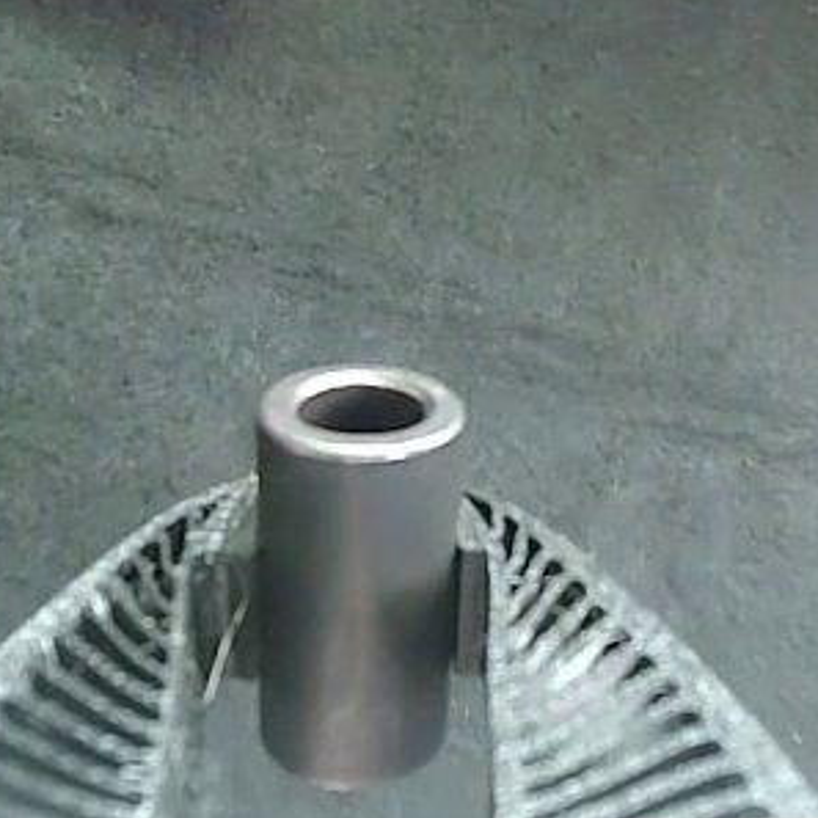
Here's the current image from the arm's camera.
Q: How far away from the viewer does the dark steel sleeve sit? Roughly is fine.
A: Approximately 4 inches.
